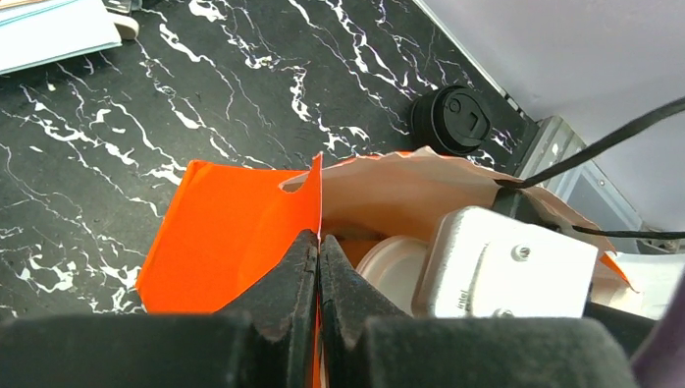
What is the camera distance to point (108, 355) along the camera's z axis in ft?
0.101

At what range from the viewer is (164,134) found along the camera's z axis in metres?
0.409

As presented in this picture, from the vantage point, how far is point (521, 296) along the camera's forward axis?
5.08 inches

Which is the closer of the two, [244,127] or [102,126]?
[102,126]

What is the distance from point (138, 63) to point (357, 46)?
25.7 centimetres

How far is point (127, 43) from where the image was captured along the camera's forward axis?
40.8 centimetres

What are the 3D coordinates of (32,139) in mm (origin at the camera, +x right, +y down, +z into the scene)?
(-273, -48, 358)

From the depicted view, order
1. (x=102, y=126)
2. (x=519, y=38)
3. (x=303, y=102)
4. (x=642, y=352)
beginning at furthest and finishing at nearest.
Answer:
(x=519, y=38) > (x=303, y=102) > (x=102, y=126) > (x=642, y=352)

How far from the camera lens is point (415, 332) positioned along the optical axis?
0.108ft

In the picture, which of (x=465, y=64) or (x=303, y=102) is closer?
(x=303, y=102)

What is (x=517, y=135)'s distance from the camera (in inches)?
24.78

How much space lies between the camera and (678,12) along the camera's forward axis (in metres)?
0.474

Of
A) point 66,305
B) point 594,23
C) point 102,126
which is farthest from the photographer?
point 594,23

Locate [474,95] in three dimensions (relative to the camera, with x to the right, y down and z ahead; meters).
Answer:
(0.159, -0.118, 0.517)

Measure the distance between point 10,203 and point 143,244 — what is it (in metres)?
0.112

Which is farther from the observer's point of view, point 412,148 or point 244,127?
point 412,148

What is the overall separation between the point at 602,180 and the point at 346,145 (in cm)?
45.6

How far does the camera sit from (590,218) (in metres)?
0.663

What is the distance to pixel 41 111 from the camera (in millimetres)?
365

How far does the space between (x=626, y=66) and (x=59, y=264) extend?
67.6cm

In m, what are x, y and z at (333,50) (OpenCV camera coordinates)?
(-0.012, -0.174, 0.512)

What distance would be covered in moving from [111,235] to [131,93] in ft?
0.452

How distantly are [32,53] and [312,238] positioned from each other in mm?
342
